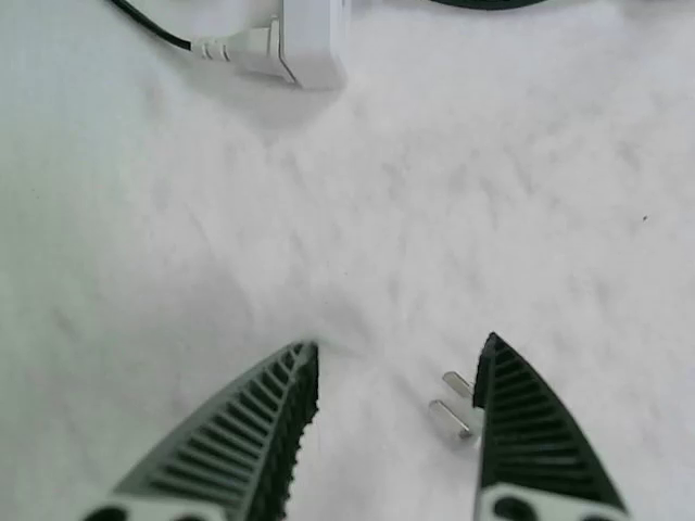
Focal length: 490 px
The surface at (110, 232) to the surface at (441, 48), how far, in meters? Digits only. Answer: 0.132
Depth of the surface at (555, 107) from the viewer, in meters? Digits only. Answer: 0.172
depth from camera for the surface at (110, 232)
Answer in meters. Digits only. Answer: 0.171
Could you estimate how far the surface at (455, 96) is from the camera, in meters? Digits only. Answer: 0.173
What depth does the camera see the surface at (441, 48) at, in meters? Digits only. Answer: 0.175
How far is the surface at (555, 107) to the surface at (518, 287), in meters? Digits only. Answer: 0.064
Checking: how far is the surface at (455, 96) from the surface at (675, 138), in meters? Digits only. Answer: 0.077
